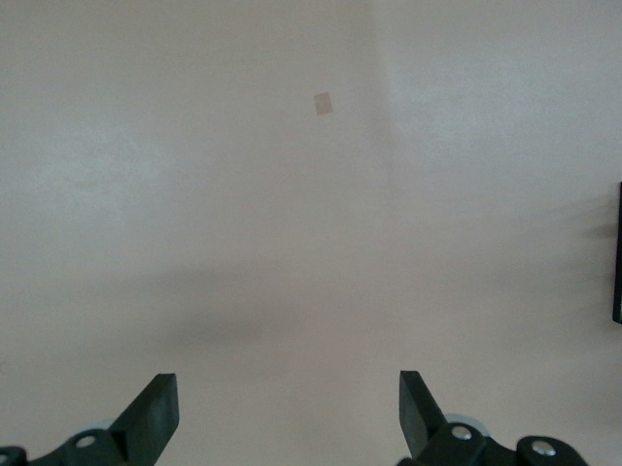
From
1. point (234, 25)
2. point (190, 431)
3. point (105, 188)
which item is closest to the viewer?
point (234, 25)

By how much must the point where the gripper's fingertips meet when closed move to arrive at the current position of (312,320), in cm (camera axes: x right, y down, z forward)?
(0.8, 7.3, 44.3)

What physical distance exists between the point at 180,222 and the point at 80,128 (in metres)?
0.208

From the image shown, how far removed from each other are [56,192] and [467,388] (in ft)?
2.405

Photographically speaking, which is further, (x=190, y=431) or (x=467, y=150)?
(x=190, y=431)

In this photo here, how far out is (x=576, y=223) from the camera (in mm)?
578

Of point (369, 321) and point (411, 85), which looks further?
point (369, 321)

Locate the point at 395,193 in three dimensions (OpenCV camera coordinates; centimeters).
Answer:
(12.4, -6.7, 57.8)

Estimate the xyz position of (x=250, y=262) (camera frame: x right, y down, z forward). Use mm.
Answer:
(-101, 40, 597)

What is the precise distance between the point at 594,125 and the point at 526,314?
30.3 centimetres

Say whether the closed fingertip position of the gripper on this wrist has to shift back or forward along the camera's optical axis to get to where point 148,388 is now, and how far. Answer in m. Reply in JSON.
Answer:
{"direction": "back", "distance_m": 0.026}

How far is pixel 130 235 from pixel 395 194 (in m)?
0.420

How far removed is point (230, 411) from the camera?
63.1cm

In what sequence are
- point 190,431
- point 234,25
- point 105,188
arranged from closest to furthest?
point 234,25 < point 105,188 < point 190,431

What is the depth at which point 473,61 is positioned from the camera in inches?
21.64

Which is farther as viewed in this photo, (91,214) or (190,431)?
(190,431)

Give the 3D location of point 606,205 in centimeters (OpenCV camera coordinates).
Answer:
(45.0, -4.9, 57.3)

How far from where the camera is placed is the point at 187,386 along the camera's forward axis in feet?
2.058

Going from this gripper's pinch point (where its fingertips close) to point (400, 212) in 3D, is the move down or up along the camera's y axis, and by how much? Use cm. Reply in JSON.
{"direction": "up", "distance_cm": 10.1}

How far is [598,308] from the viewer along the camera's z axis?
0.595m

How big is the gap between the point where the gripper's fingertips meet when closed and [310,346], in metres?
0.463

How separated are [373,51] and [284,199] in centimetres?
25.5

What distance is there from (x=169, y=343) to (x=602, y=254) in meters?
0.704

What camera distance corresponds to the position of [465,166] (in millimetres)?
570

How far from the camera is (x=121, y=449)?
0.112 meters

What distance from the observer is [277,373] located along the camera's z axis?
621mm

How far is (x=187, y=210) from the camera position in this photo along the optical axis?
0.588m
